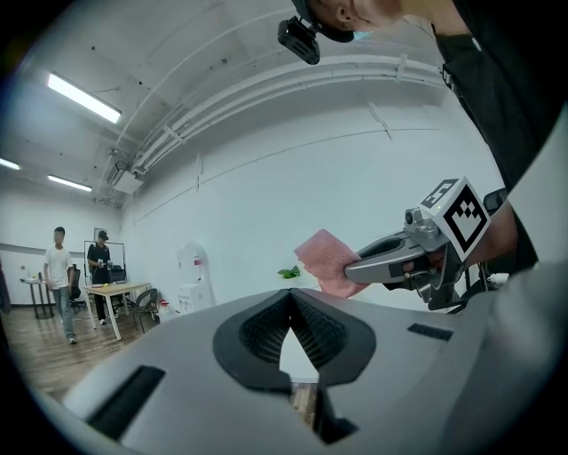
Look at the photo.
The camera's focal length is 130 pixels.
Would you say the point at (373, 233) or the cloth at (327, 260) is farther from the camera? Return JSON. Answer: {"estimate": "point at (373, 233)"}
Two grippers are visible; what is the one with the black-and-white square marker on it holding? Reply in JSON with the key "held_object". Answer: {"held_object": "pink cloth"}
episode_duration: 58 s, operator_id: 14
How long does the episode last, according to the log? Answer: The episode lasts 58 seconds.
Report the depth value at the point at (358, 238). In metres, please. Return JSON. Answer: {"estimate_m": 1.10}
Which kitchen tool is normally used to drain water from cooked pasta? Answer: A colander
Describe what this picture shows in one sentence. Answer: A wide-angle view from a gripper shows a person in dark clothing using another hand-held gripper in a white-walled room, with two people near a table in the background.
